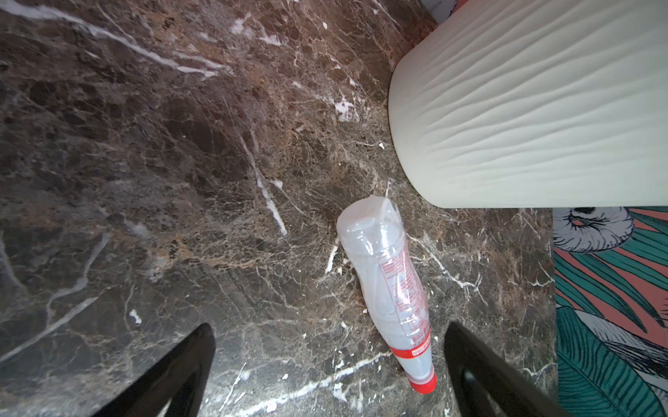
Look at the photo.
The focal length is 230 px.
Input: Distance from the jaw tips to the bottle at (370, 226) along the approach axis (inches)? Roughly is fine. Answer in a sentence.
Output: The remaining forward travel before the fingers are even with the bottle at (370, 226) is 4 inches.
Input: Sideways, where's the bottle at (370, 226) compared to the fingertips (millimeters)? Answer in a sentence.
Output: Compared with the fingertips, the bottle at (370, 226) sits off to the side by 32 millimeters right.
